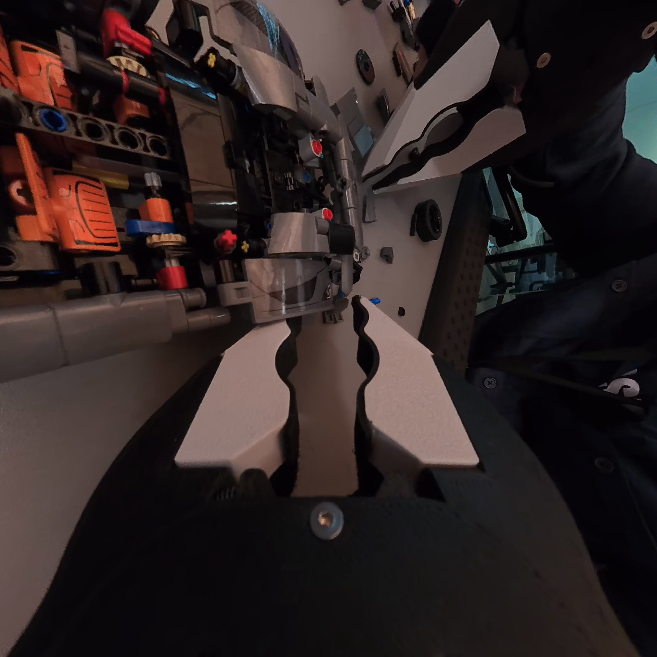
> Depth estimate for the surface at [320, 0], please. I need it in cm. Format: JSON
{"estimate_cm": 20.0}
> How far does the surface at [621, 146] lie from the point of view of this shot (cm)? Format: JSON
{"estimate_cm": 32.2}
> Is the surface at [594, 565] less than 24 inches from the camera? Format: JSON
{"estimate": true}
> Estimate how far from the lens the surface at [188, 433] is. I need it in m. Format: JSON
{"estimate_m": 0.068}
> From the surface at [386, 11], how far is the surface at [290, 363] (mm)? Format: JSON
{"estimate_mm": 366}
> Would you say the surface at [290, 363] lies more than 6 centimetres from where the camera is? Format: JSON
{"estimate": true}
